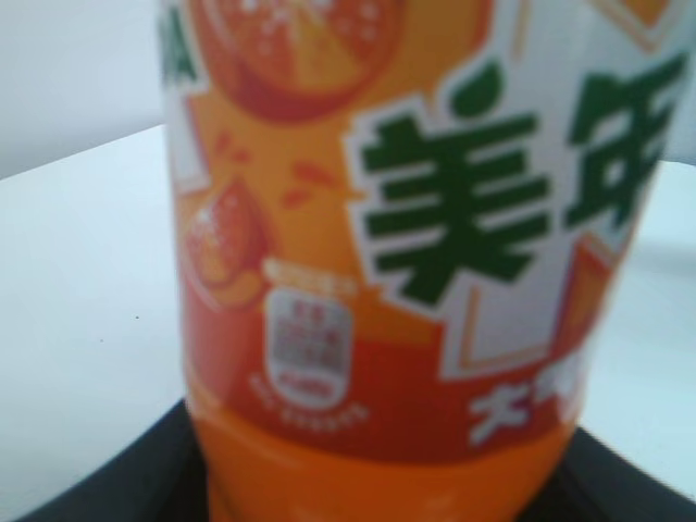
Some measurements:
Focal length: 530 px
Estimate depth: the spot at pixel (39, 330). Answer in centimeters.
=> 29.8 cm
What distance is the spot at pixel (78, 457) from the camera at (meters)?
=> 0.225 m
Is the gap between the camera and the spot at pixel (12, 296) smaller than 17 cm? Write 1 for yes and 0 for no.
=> 0
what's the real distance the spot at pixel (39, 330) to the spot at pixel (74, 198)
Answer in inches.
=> 7.5 in
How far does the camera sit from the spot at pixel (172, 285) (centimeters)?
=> 34.5 cm
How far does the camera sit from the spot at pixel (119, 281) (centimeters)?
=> 34.6 cm
